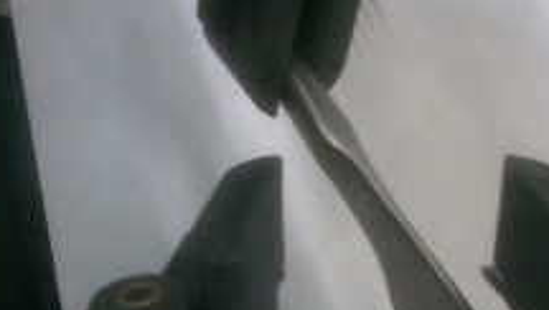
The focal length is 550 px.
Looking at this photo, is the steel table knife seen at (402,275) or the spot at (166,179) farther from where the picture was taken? The spot at (166,179)
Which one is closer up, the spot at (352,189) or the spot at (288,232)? The spot at (352,189)
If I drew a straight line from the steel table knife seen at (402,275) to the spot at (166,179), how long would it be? 80 mm
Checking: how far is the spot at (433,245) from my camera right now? 165 mm
